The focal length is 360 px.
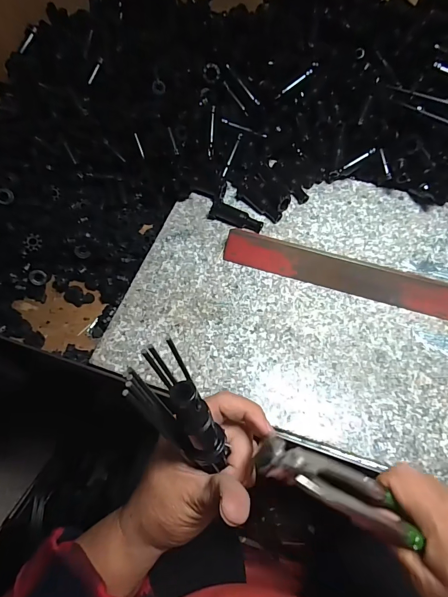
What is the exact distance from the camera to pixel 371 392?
34.3cm

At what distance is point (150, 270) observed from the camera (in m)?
0.408

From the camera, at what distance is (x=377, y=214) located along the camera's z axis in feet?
1.516

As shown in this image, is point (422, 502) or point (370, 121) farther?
point (370, 121)

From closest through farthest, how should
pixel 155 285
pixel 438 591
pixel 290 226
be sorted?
pixel 438 591
pixel 155 285
pixel 290 226

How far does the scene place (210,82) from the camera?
503mm

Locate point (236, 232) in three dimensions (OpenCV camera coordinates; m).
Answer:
(0.014, -0.076, 0.407)

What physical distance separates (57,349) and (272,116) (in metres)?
0.406

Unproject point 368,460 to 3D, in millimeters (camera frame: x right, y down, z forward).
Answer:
(128, 143, 314)

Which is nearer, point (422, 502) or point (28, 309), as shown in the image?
point (422, 502)

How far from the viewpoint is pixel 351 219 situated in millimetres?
457

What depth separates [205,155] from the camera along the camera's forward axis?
46.8cm

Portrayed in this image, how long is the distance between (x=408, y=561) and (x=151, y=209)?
437mm

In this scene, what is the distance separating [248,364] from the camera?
1.162 feet

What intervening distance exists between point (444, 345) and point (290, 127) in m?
0.335

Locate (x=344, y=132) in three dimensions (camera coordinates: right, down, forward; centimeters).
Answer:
(15.7, -21.8, 46.6)

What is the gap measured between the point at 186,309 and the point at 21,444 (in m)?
0.948

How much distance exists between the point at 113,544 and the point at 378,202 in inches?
18.45

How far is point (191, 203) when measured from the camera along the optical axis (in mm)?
464

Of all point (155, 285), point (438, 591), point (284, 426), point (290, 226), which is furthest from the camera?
point (290, 226)

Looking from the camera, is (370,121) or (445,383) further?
(370,121)

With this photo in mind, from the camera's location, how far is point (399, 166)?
18.02 inches

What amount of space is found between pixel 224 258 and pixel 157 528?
27.7 cm
